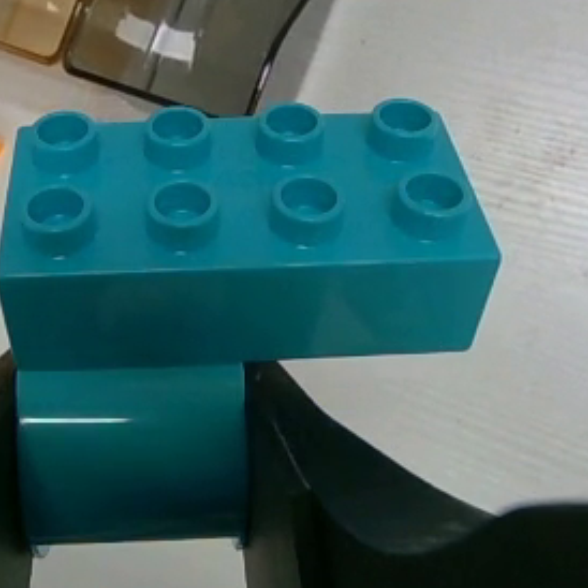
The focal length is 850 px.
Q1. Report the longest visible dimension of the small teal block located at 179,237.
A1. ~6.6 cm

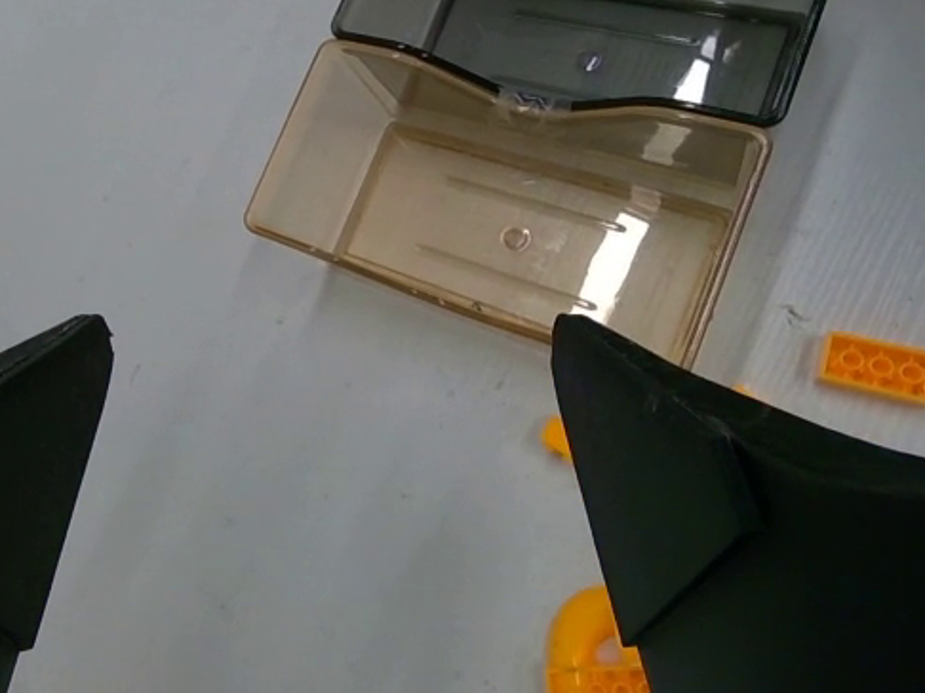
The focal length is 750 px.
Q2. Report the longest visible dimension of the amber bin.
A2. ~16.7 cm

